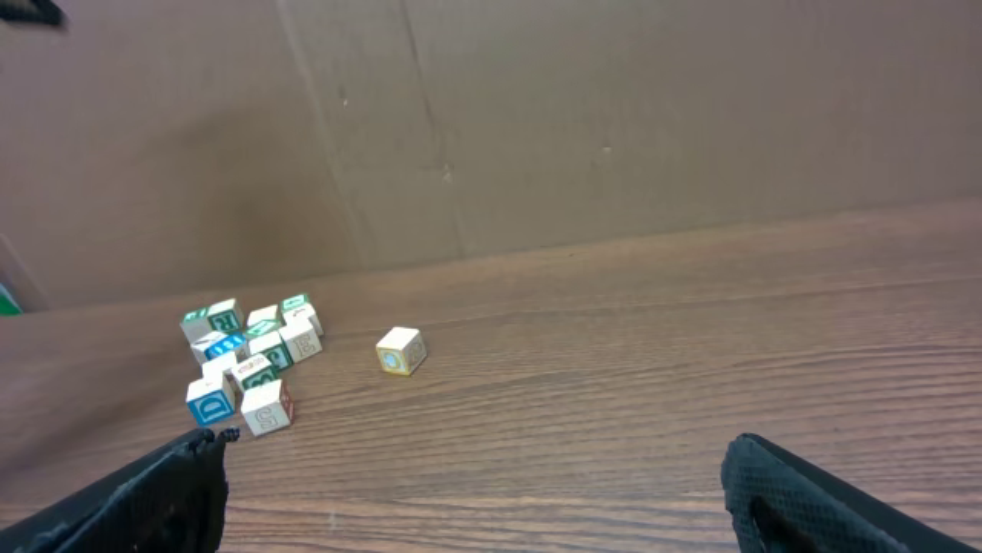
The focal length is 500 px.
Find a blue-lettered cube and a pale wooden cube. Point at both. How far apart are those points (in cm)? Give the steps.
Blue-lettered cube: at (209, 400), depth ~ 43.0 cm
Pale wooden cube: at (401, 347), depth ~ 43.3 cm
Difference in the image plane ~ 17.3 cm
Depth difference = 43.3 - 43.0 = 0.3 cm
Straight-line distance = sqrt(difference in the image plane**2 + depth difference**2) = sqrt(17.3**2 + 0.3**2) = 17.3 cm
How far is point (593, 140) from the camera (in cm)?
56.4
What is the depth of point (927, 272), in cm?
42.3
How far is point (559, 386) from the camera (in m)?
0.389
